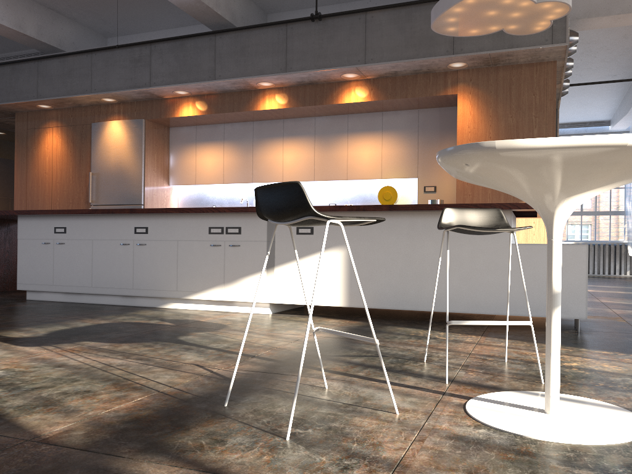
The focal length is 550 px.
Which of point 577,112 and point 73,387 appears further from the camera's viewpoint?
point 577,112

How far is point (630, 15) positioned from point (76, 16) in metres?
7.50

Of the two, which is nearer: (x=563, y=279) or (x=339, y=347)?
(x=339, y=347)

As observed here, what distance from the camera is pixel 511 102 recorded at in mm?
6199

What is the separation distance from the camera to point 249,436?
174 centimetres

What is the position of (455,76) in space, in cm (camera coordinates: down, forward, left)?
(-202, 642, -136)

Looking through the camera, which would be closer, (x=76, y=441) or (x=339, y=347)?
(x=76, y=441)

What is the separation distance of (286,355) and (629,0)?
19.6ft

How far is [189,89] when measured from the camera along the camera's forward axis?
7332 mm

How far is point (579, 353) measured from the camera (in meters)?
3.23

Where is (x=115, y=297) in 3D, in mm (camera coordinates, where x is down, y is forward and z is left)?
(495, 5538, 2265)

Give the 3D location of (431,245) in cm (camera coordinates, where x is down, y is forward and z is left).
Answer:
(-3, 440, -74)

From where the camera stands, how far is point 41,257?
5805 millimetres

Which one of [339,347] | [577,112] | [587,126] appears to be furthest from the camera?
[587,126]

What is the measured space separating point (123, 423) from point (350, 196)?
605 centimetres

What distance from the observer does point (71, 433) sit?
1744mm

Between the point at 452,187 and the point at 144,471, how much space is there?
6.01 metres

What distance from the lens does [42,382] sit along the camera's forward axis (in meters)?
2.39

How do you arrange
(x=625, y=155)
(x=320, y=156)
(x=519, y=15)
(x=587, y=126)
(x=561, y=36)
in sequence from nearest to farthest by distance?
(x=625, y=155) < (x=519, y=15) < (x=561, y=36) < (x=320, y=156) < (x=587, y=126)

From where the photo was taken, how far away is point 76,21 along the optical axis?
822 cm

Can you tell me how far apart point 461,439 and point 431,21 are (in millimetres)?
4207

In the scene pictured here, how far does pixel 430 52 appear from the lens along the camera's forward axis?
6027 mm

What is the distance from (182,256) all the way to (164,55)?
342 centimetres
